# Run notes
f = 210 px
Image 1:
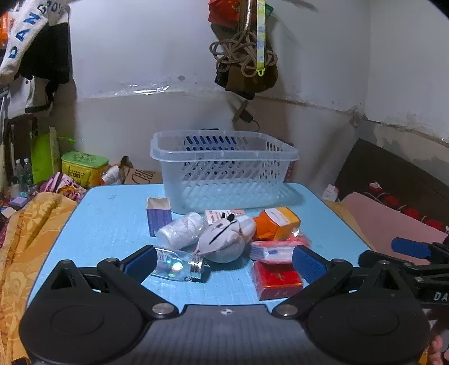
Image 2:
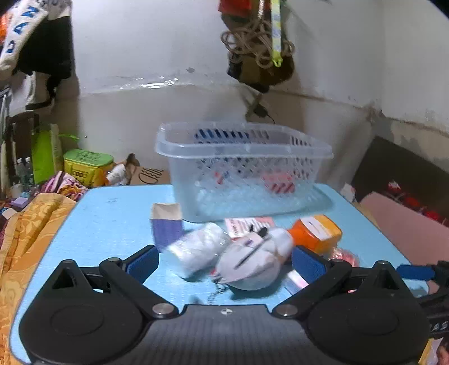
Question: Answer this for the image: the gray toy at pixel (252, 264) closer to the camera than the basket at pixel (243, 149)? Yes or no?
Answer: yes

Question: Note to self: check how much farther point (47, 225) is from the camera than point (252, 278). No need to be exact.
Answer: about 0.38 metres

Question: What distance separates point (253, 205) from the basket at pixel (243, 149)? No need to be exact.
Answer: about 0.11 metres

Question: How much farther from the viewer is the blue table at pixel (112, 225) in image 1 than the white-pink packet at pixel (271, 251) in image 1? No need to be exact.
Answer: about 0.10 metres

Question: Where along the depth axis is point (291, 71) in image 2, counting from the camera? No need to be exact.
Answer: about 0.71 metres

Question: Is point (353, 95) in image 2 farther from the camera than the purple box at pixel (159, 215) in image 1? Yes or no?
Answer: yes

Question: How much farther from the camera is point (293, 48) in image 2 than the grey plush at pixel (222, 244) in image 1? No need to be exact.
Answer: 0.34 metres

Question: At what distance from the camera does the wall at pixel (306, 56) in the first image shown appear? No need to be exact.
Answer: about 0.92 metres

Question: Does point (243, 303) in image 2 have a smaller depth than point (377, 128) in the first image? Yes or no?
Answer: yes

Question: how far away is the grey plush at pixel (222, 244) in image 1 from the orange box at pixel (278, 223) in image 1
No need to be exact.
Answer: about 0.10 metres

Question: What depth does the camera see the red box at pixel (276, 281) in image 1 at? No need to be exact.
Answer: about 0.23 metres

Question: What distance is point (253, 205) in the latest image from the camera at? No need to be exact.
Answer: about 0.33 metres

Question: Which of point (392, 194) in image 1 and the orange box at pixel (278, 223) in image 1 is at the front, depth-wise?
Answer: the orange box at pixel (278, 223) in image 1

